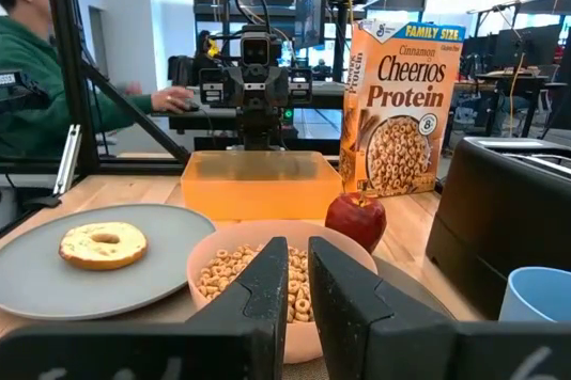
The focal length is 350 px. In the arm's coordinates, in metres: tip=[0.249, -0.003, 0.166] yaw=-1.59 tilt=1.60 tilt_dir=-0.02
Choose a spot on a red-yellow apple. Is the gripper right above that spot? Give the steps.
Red-yellow apple: pixel (357, 218)
Spot straight below the gripper: below the picture
Error right in the picture ≈ 0.098 m
Error up in the picture ≈ 0.269 m
Picture right, in the arm's axes = (cos(yaw), sin(yaw)) = (cos(-1.59), sin(-1.59)) = (-0.019, -1.000)
Picture up, in the arm's axes = (-sin(yaw), cos(yaw)) = (1.000, -0.019)
Move = error right × picture right + error up × picture up = 0.098 × (-0.019, -1.000) + 0.269 × (1.000, -0.019) = (0.267, -0.103) m
New position = tip + move = (0.249, -0.003) + (0.267, -0.103) = (0.516, -0.106) m
Distance to move = √(0.267² + (-0.103)²) = 0.286 m
Lined up (within 0.02 m)? 0.286 ≥ 0.02, so no
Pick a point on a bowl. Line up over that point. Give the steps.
Bowl: pixel (255, 232)
Spot straight below the gripper: below the picture
Error right in the picture ≈ -0.021 m
Error up in the picture ≈ 0.260 m
Picture right, in the arm's axes = (cos(yaw), sin(yaw)) = (cos(-1.59), sin(-1.59)) = (-0.019, -1.000)
Picture up, in the arm's axes = (-sin(yaw), cos(yaw)) = (1.000, -0.019)
Move = error right × picture right + error up × picture up = -0.021 × (-0.019, -1.000) + 0.260 × (1.000, -0.019) = (0.260, 0.016) m
New position = tip + move = (0.249, -0.003) + (0.260, 0.016) = (0.509, 0.013) m
Distance to move = √(0.260² + 0.016²) = 0.260 m
Lined up before moving (within 0.02 m)? 0.260 ≥ 0.02, so no
